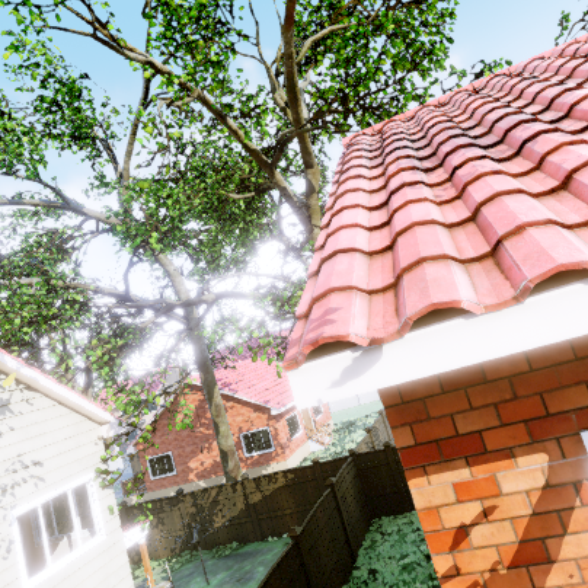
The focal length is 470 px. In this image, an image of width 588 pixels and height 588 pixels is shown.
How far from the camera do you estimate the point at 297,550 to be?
467 inches

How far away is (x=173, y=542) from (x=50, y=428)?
42.5 feet

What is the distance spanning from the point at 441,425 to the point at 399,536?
15.0 meters

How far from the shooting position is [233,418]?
29105 millimetres

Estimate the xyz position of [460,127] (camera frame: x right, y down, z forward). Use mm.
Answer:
(1833, -1836, 4944)

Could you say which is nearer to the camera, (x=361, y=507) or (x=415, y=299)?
(x=415, y=299)

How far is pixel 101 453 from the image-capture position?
11.2 m

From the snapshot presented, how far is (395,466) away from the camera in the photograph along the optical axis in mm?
17347

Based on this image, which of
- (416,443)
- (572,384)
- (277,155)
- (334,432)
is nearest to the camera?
(572,384)

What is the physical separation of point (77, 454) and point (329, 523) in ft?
24.5

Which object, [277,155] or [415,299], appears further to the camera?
[277,155]

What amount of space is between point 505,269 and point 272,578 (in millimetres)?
10416

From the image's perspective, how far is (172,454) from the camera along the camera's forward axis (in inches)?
1203

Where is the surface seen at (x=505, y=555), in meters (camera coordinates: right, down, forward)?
(1.20, 1.46, 2.69)

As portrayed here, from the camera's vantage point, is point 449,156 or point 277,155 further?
point 277,155

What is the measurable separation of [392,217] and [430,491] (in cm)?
190

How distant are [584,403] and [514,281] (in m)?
0.97

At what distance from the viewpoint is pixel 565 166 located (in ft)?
9.23

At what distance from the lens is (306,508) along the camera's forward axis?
730 inches

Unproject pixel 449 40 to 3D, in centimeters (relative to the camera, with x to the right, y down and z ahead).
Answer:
(294, -482, 842)

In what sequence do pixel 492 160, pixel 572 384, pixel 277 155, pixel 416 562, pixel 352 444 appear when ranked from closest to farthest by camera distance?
pixel 572 384
pixel 492 160
pixel 277 155
pixel 416 562
pixel 352 444

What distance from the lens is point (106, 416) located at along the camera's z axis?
37.0ft

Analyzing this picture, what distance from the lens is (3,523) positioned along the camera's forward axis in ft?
28.8
